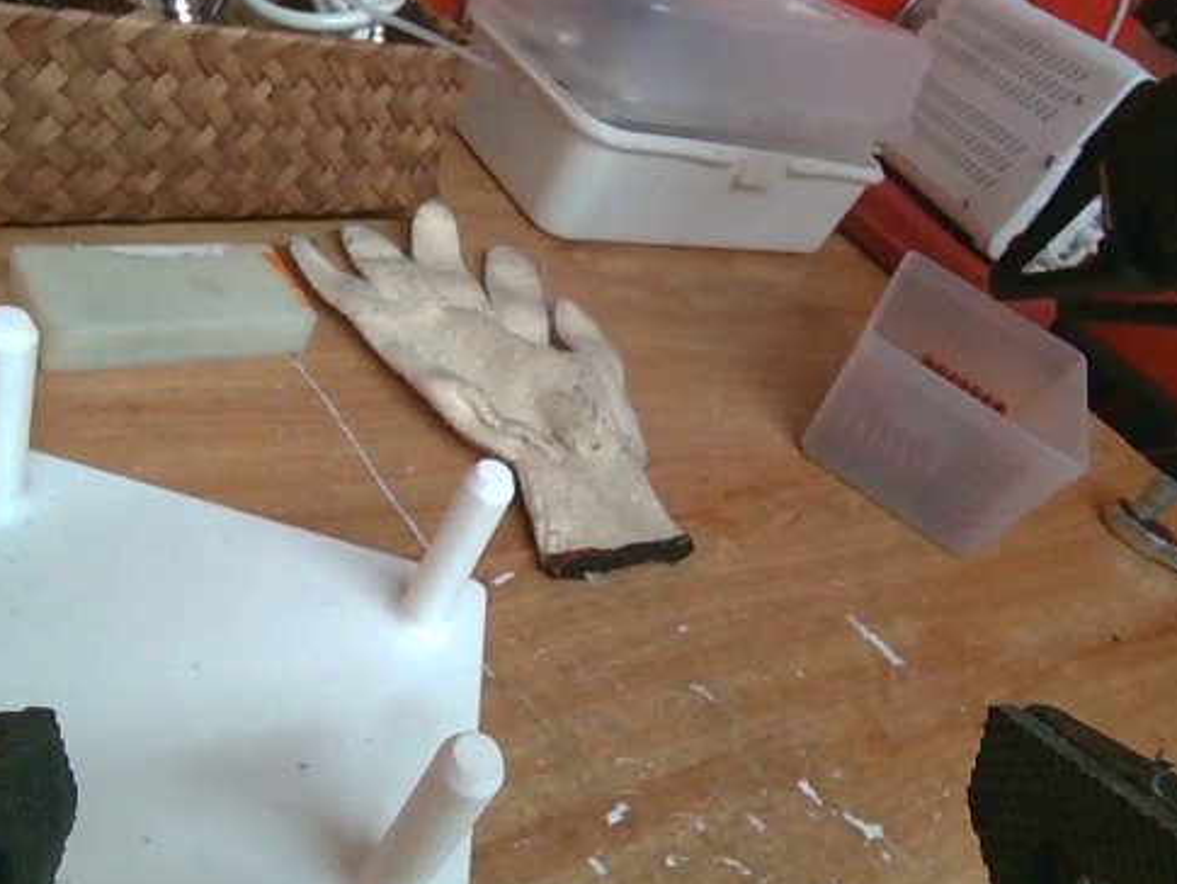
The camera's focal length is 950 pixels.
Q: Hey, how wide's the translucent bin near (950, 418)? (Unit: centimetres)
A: 10cm
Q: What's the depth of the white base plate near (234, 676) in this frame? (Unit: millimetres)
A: 238mm
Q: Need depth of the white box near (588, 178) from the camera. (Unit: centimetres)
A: 50cm
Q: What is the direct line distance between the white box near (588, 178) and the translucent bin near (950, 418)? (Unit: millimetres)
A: 216mm
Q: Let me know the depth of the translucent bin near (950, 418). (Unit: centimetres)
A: 41cm
